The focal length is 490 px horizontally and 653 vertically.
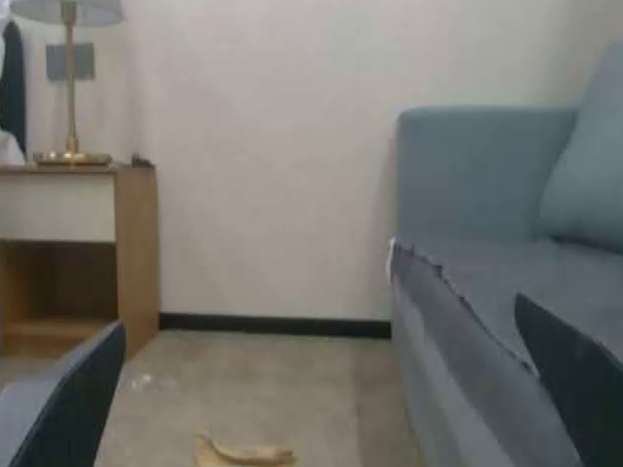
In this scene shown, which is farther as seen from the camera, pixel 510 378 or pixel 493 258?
pixel 493 258

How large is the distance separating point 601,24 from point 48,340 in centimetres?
186.3

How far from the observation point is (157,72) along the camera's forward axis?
1681mm

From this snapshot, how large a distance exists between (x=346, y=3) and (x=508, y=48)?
0.53 meters

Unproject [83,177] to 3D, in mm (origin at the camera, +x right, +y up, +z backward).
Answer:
(-650, 120, -1365)

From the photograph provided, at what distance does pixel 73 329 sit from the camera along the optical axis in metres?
1.45

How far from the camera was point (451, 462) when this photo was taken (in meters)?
0.61

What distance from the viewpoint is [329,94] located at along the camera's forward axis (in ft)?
5.44

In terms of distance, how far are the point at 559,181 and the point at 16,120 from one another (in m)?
1.73

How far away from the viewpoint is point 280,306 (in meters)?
1.72

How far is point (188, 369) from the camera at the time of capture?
1387 mm

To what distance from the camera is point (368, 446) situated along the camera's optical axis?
1.02 meters

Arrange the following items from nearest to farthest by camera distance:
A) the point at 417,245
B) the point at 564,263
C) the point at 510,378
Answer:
the point at 510,378 < the point at 564,263 < the point at 417,245

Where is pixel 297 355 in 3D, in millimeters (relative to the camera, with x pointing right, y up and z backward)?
(-45, -287, -1522)

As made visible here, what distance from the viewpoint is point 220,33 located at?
5.449ft

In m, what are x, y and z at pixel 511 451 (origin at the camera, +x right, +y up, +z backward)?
(0.165, -0.136, -0.409)

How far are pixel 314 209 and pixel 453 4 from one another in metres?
0.66

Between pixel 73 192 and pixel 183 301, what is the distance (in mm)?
504

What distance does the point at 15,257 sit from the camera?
4.801 ft

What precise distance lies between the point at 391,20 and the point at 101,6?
89.5cm

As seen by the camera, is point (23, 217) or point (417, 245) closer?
point (417, 245)

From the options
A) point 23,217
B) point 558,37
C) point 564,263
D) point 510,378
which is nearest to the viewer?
point 510,378
